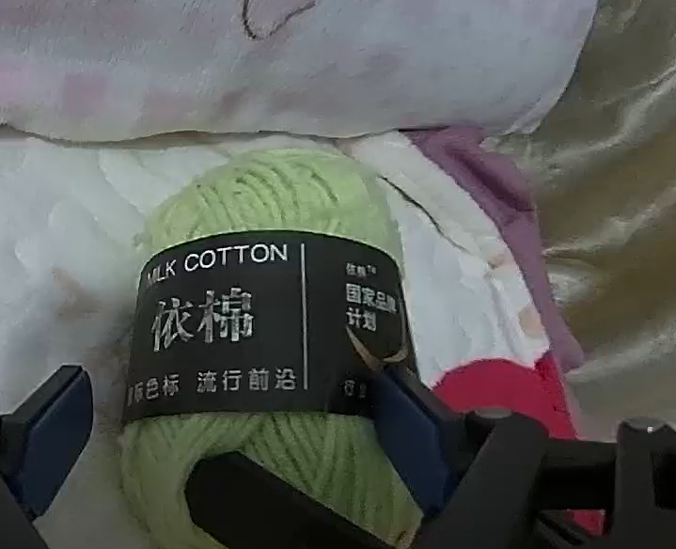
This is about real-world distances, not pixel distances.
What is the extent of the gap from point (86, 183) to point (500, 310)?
0.20 metres

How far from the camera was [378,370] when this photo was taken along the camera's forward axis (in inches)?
5.72

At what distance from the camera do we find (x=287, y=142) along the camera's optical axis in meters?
0.27

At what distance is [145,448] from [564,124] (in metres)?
0.63

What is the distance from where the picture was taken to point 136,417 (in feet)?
0.48

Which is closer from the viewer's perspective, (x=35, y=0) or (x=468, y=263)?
(x=35, y=0)

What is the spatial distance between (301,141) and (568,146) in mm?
483

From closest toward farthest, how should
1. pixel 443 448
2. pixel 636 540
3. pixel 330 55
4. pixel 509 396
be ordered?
pixel 636 540, pixel 443 448, pixel 330 55, pixel 509 396

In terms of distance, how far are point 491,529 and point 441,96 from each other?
0.23 meters

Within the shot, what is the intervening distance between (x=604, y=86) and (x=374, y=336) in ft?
1.94

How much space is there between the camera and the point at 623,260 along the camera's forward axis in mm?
656

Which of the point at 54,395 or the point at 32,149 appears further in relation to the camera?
the point at 32,149

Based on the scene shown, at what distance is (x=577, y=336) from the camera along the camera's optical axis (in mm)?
646

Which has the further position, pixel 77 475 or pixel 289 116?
pixel 289 116

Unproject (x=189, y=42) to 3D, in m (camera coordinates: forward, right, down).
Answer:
(0.191, -0.042, -0.067)

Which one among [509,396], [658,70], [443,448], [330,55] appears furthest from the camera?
[658,70]

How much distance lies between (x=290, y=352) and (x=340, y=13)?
12.6 cm

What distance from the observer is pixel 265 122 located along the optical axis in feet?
0.81

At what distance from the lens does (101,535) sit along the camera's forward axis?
158 mm

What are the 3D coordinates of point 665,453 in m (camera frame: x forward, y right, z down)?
(0.091, 0.047, 0.026)

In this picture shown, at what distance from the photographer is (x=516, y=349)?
12.48 inches

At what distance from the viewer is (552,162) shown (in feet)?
2.28

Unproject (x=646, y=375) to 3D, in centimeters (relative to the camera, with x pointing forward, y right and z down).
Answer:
(58.1, 27.7, 9.3)
